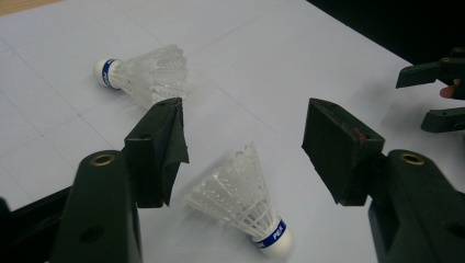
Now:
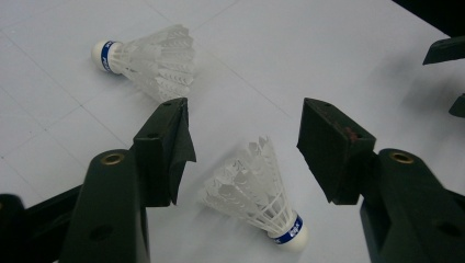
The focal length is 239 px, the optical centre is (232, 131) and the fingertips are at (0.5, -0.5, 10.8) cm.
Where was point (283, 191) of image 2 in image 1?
[267, 197]
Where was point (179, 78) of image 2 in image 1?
[173, 94]
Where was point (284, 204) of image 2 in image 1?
[267, 206]
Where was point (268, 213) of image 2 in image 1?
[251, 214]
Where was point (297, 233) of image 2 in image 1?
[281, 236]
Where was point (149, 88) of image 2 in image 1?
[144, 99]
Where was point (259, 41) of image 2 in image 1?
[248, 66]
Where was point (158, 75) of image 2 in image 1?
[153, 90]
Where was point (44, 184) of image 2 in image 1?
[35, 186]
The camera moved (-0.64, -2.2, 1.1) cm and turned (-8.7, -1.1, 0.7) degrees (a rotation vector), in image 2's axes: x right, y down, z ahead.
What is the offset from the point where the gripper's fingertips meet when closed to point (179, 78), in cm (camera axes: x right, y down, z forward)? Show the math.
In image 1: (173, 94)
Lens distortion: small
Corrected for the turn = (173, 94) rotated by (8.7, 1.1, -0.7) degrees = (175, 57)
Disparity in y = 57 - 78 = -21 px
Pixels from centre = 57 - 131 = -74 px
Depth = (focal length * move down - pixels from centre * move ahead) / disparity = (239 * (-2.2) - (-74) * 1.1) / (-21) = (-525.8 - (-81.4)) / (-21) = -444.4 / (-21) = 21.2 cm
Right of the camera = (x - centre x) * depth / focal length = (179 - 232) * 21.2 / 239 = -4.7 cm
Down from the camera = (y - centre y) * depth / focal length = (78 - 131) * 21.2 / 239 = -4.7 cm
Offset = (right, down, depth) - fingertips = (-4.7, -4.7, 21.2) - (0.5, -0.5, 10.8) = (-5.2, -4.2, 10.4) cm
Between the fingers? no
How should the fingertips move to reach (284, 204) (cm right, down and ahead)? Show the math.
In image 1: (267, 206)
Lens distortion: small
Corrected for the turn = (267, 206) rotated by (8.7, 1.1, -0.7) degrees = (271, 167)
Disparity in y = 167 - 204 = -37 px
Pixels from centre = 167 - 131 = 36 px
Depth = (focal length * move down - pixels from centre * move ahead) / disparity = (239 * (-2.2) - 36 * 1.1) / (-37) = (-525.8 - 39.6) / (-37) = -565.4 / (-37) = 15.3 cm
Right of the camera = (x - centre x) * depth / focal length = (284 - 232) * 15.3 / 239 = 3.3 cm
Down from the camera = (y - centre y) * depth / focal length = (204 - 131) * 15.3 / 239 = 4.7 cm
Offset = (right, down, depth) - fingertips = (3.3, 4.7, 15.3) - (0.5, -0.5, 10.8) = (2.8, 5.2, 4.5) cm
Between the fingers? no
